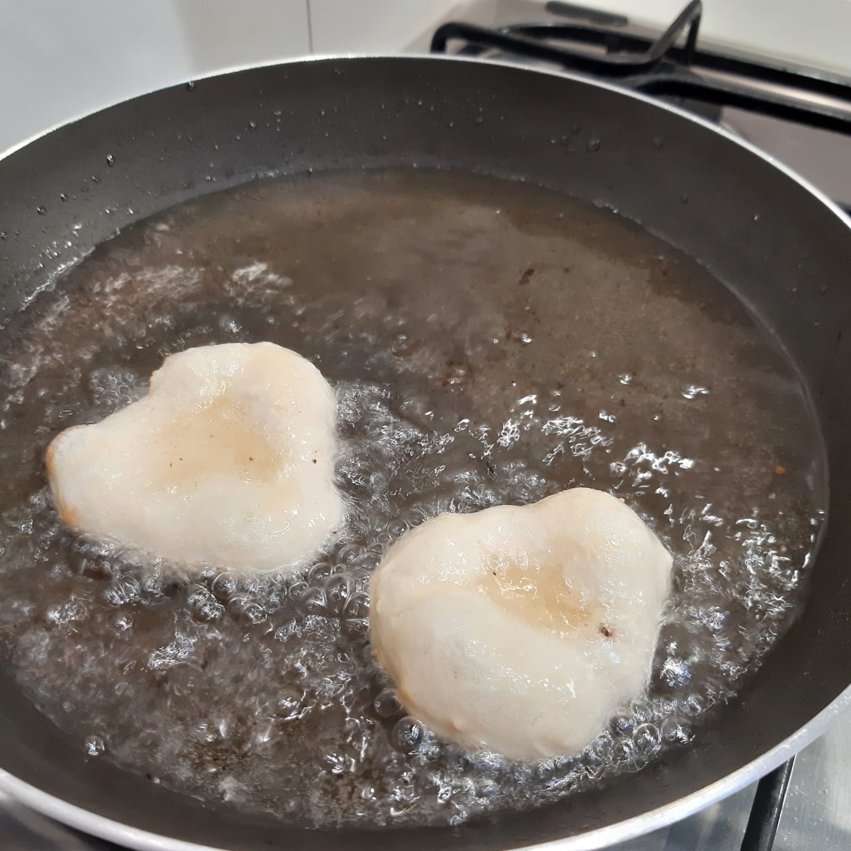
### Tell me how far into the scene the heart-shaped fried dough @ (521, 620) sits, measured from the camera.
About 13.1 inches.

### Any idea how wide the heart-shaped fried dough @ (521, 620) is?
About 3.5 inches.

